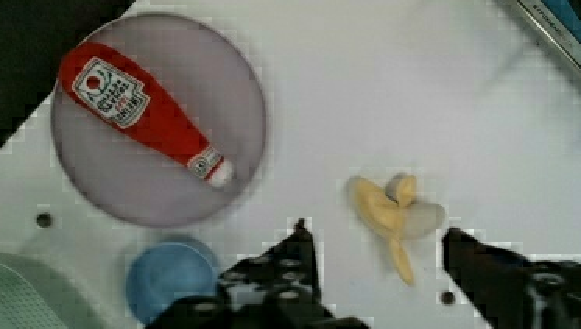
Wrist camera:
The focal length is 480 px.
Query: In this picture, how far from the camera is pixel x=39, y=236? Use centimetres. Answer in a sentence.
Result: The image puts pixel x=39, y=236 at a depth of 59.1 cm.
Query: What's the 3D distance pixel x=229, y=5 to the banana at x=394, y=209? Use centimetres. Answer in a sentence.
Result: The distance of pixel x=229, y=5 from the banana at x=394, y=209 is about 32.2 cm.
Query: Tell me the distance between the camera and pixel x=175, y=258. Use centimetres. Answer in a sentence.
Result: The camera sees pixel x=175, y=258 at a depth of 57.7 cm.
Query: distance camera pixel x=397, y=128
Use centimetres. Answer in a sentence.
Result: Measured from the camera, pixel x=397, y=128 is 59.0 cm away.
